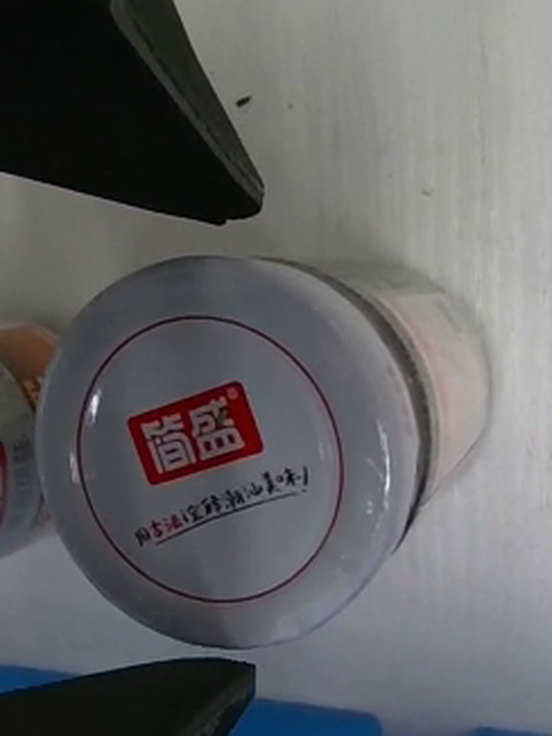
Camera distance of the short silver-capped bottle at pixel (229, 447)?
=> roughly 131 millimeters
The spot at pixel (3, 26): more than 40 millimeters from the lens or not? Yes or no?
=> yes
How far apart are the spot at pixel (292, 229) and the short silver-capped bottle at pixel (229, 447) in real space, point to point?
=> roughly 104 millimeters
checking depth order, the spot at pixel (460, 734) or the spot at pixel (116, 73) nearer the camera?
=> the spot at pixel (116, 73)
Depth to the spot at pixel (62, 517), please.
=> roughly 144 millimeters
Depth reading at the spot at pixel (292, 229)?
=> roughly 225 millimeters
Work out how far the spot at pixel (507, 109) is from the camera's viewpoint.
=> roughly 203 millimeters
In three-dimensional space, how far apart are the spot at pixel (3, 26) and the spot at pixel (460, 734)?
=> roughly 197 millimeters
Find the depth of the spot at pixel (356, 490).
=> roughly 125 millimeters
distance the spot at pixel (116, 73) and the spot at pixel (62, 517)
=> roughly 72 millimeters
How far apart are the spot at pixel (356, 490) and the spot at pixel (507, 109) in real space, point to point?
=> roughly 116 millimeters
